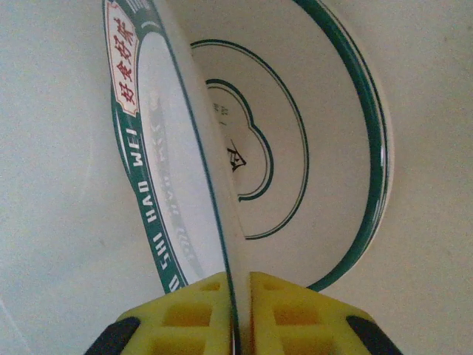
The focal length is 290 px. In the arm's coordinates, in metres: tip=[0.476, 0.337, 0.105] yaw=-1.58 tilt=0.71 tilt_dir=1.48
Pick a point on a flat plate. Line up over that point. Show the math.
Flat plate: at (318, 148)
Where the gripper would land: (331, 209)
Gap right in the picture ≈ -0.010 m
Gap up in the picture ≈ 0.029 m
Picture right, in the arm's axes = (cos(yaw), sin(yaw)) = (cos(-1.58), sin(-1.58)) = (-0.009, -1.000)
Picture up, in the arm's axes = (-sin(yaw), cos(yaw)) = (1.000, -0.009)
Move = gap right * picture right + gap up * picture up = -0.010 * (-0.009, -1.000) + 0.029 * (1.000, -0.009) = (0.029, 0.010) m
Goal = tip + move = (0.476, 0.337) + (0.029, 0.010) = (0.505, 0.347) m
Distance to move = sqrt(0.029^2 + 0.010^2) = 0.031 m
Lined up before the move (within 0.02 m)? 0.031 >= 0.02, so no
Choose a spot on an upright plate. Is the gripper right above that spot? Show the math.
Upright plate: at (166, 148)
Where the gripper would land: (331, 209)
Gap right in the picture ≈ -0.092 m
Gap up in the picture ≈ 0.019 m
Picture right, in the arm's axes = (cos(yaw), sin(yaw)) = (cos(-1.58), sin(-1.58)) = (-0.009, -1.000)
Picture up, in the arm's axes = (-sin(yaw), cos(yaw)) = (1.000, -0.009)
Move = gap right * picture right + gap up * picture up = -0.092 * (-0.009, -1.000) + 0.019 * (1.000, -0.009) = (0.020, 0.092) m
Goal = tip + move = (0.476, 0.337) + (0.020, 0.092) = (0.496, 0.429) m
Distance to move = sqrt(0.020^2 + 0.092^2) = 0.094 m
Lined up (within 0.02 m)? 0.094 >= 0.02, so no
